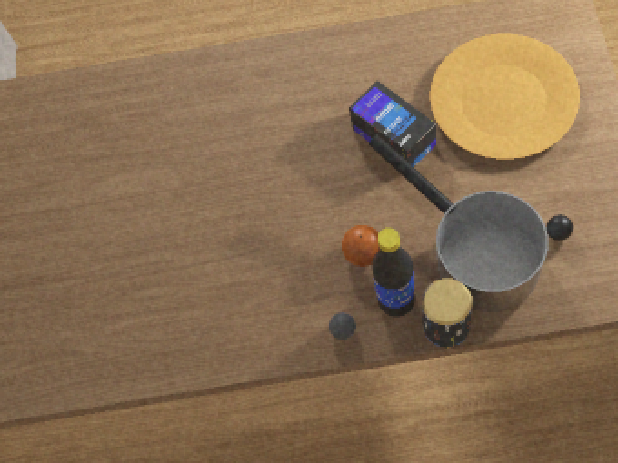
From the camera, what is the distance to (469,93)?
157.6 cm

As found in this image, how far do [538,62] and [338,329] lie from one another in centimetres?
61.1

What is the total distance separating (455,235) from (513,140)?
203 millimetres

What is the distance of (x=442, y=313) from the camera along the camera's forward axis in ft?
4.241

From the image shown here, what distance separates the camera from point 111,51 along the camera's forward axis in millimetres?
2563

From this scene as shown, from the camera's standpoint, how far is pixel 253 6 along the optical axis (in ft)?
8.426

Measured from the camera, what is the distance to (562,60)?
1.560 m

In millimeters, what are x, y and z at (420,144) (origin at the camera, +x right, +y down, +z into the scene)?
(187, -145, 1490)

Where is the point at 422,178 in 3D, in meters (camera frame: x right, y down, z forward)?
(0.178, -0.083, 1.399)

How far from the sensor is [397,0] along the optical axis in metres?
2.511

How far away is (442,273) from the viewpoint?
138.2 cm

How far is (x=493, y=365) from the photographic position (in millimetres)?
2018

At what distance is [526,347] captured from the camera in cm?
202.6

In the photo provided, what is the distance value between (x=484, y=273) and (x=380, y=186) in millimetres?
237

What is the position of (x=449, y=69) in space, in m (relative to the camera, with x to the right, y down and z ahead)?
(0.250, -0.286, 1.589)
